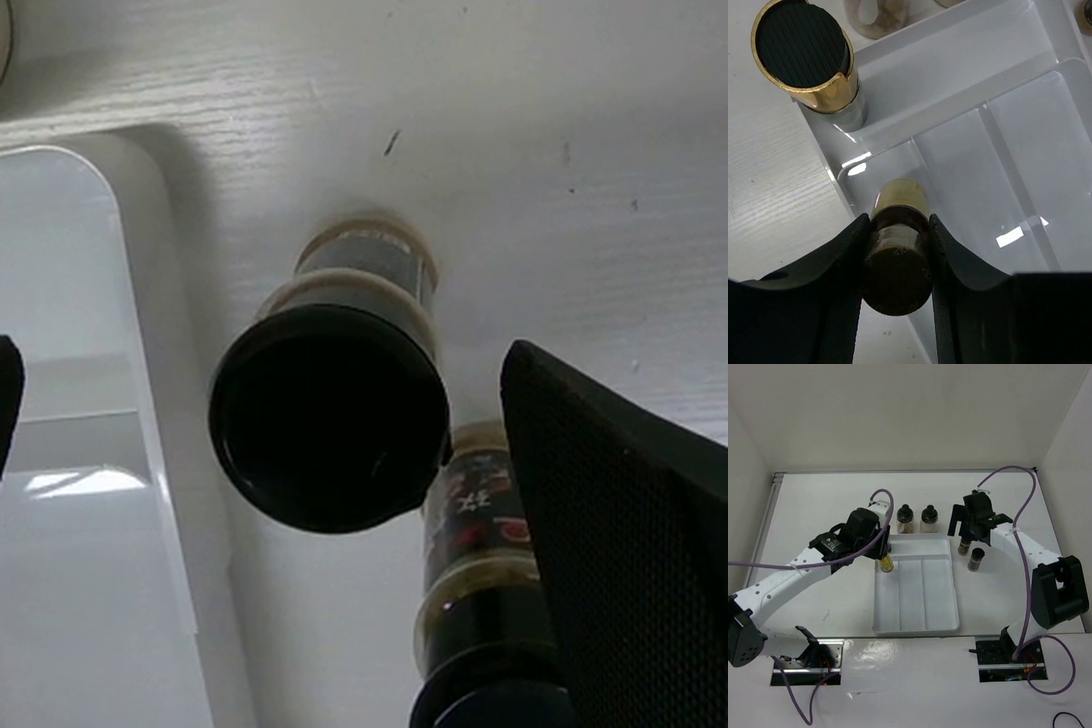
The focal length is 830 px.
The horizontal offset in the image from the tool tip to the labelled jar located at <477, 585> is 0.04 m to the right.
The straight-line distance between the gripper tips and the black-capped jar located at <330, 416> is 0.02 m.
The labelled jar located at <477, 585> has a depth from the camera of 0.17 m.
